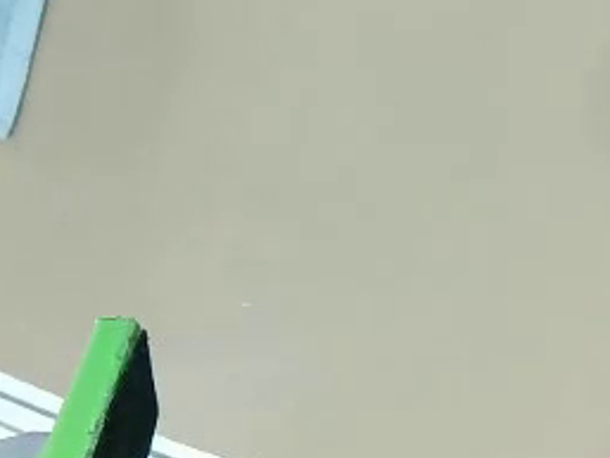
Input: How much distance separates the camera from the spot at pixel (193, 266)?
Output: 51.0 centimetres
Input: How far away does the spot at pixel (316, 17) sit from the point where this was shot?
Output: 46.4 centimetres
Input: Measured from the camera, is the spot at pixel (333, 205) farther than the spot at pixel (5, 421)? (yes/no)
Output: no
